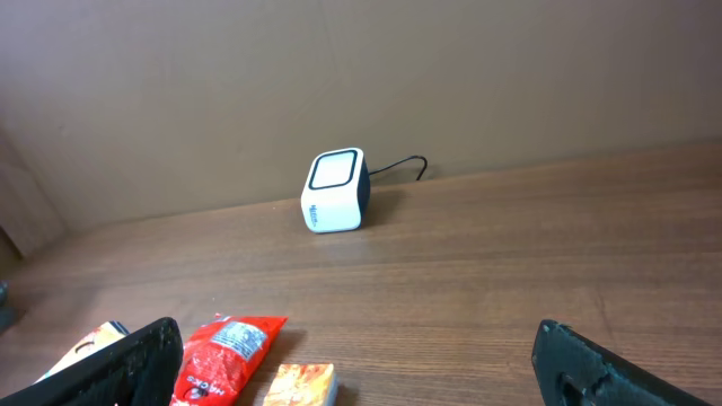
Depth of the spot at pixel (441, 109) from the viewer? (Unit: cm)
~57.5 centimeters.
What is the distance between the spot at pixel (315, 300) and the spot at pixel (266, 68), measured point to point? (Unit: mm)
~402 millimeters.
